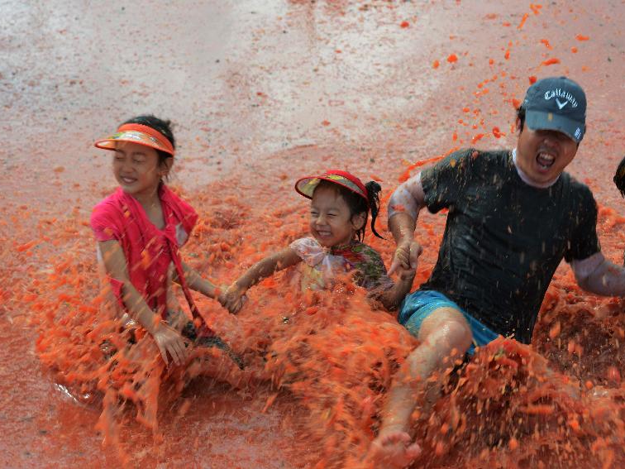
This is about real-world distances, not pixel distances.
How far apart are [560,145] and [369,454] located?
155 cm

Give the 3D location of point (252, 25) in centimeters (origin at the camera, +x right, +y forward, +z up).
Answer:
(-67, 811, 234)

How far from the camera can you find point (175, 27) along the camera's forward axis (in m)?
8.11

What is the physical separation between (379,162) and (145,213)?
9.52 feet

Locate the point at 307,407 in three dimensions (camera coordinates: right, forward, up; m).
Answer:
(-0.02, 3.29, -0.79)

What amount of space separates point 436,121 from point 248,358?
362cm

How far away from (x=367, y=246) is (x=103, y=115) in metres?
3.66

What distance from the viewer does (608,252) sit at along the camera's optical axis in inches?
183

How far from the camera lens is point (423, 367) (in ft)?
9.35

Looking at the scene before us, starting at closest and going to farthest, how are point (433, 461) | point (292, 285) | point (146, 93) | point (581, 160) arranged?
point (433, 461), point (292, 285), point (581, 160), point (146, 93)

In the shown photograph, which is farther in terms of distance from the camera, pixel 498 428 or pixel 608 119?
pixel 608 119

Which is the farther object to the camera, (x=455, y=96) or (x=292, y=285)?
(x=455, y=96)

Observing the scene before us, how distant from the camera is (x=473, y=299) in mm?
3296

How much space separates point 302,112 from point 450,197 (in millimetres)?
3459

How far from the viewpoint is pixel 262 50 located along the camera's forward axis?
7.67 m

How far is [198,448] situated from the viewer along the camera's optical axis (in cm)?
308

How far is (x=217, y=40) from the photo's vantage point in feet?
25.7

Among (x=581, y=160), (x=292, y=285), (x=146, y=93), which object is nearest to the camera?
(x=292, y=285)

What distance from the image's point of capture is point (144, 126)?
3297 millimetres

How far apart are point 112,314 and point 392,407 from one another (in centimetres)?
143

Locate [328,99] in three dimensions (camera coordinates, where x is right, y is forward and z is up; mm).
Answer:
(154, 6881, 1283)

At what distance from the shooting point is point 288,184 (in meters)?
5.64
